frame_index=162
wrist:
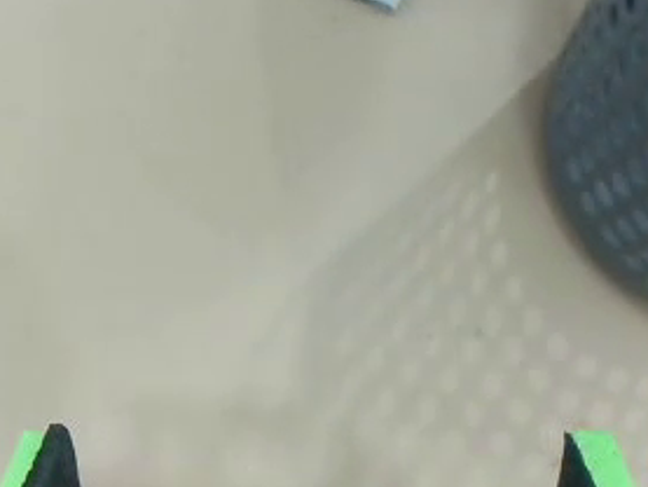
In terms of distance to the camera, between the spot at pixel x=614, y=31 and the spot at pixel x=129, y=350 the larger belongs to the spot at pixel x=129, y=350.
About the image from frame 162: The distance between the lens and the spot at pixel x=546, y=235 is 18.2 inches.
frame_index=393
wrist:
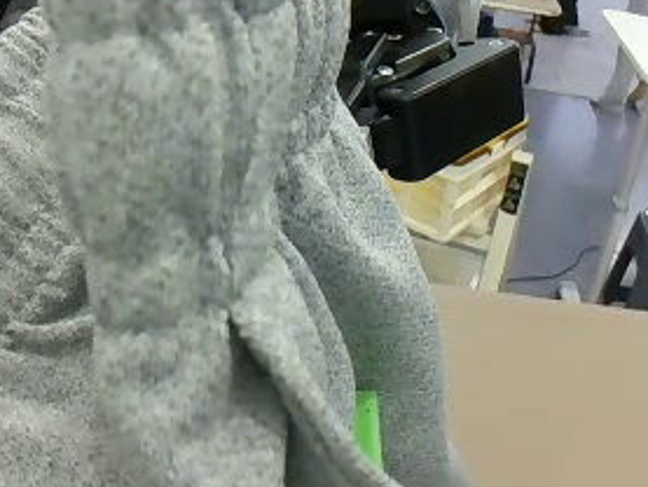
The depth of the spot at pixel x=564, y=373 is 31.0 inches.
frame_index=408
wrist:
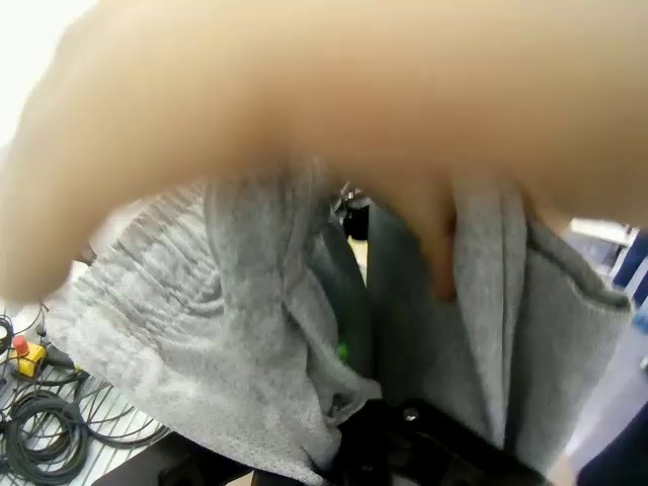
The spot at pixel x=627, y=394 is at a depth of 63.9 inches.
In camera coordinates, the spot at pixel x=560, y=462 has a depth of 18.0 inches.
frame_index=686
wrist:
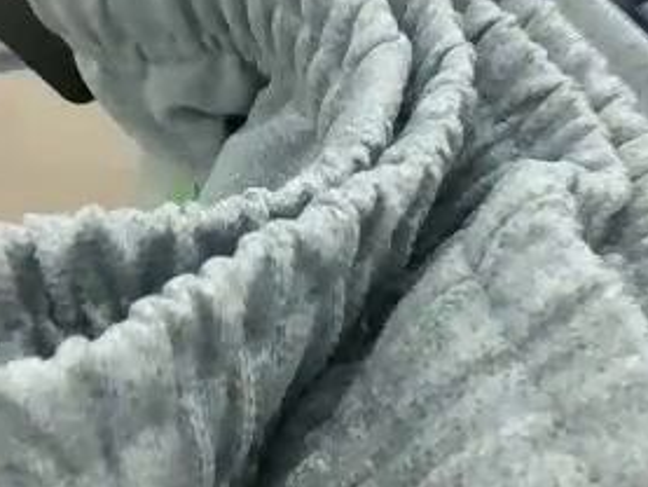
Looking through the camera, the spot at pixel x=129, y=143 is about 28.2 inches away.
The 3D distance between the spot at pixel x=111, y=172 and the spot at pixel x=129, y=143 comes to 1.4 inches.
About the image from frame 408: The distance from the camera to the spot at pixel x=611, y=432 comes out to 54.6 inches.
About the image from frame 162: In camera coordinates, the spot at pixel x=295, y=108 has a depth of 17.9 inches.
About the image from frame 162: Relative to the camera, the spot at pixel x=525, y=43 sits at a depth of 19.2 inches.
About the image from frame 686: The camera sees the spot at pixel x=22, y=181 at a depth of 27.6 inches.
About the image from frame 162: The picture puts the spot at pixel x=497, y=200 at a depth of 18.2 inches.
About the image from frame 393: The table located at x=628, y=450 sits 27.4 inches from the camera.
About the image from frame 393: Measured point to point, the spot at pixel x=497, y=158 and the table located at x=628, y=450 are 50.4 inches apart.
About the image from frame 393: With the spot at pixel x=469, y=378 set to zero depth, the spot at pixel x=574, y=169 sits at 100.8 inches.
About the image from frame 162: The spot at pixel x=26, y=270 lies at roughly 16.3 inches from the camera.
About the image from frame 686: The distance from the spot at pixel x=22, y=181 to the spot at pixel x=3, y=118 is 4.1 inches.
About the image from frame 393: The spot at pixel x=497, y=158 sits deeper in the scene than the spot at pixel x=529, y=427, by 47.1 inches.
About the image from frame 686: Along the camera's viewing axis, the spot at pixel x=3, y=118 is 30.2 inches out.
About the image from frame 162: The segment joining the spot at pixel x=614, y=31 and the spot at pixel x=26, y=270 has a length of 12.0 inches.
